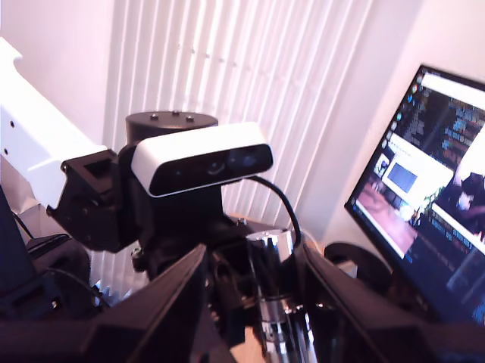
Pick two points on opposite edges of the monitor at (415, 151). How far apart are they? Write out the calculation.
Real size ≈ 42.0 cm
Opposite edges: (415, 74), (415, 287)
Apparent size = 287 - 74 = 213 px
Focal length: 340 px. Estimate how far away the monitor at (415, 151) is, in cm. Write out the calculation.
Depth = focal length × real size / apparent size = 340 × 42.0 / 213 = 67.0 cm
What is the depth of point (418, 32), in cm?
72.6
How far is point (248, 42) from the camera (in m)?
0.77
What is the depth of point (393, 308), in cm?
8.5
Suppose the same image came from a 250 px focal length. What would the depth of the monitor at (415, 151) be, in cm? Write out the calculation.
Depth = focal length × real size / apparent size = 250 × 42.0 / 213 = 49.3 cm
